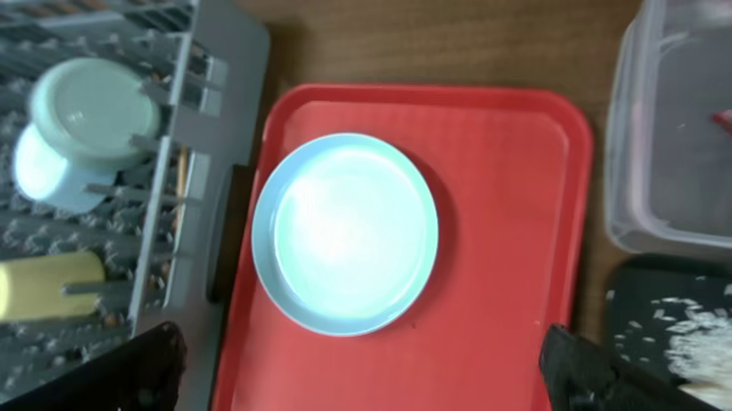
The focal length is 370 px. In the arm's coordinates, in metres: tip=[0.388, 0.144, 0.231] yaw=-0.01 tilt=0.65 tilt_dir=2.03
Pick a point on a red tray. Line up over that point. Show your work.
Red tray: pixel (496, 142)
Going straight down, the gripper lands at: (453, 283)
Gap right in the picture ~ 0.041 m
Gap up in the picture ~ 0.121 m
Picture right, in the arm's axes = (cos(yaw), sin(yaw)) = (cos(-0.01), sin(-0.01)) = (1.000, -0.010)
Picture up, in the arm's axes = (-sin(yaw), cos(yaw)) = (0.010, 1.000)
Move = gap right * picture right + gap up * picture up = 0.041 * (1.000, -0.010) + 0.121 * (0.010, 1.000) = (0.042, 0.121) m
Goal = tip + move = (0.388, 0.144) + (0.042, 0.121) = (0.430, 0.265) m
Length of the move = sqrt(0.042**2 + 0.121**2) = 0.128 m
Lined up already (within 0.02 m)? 0.128 >= 0.02, so no
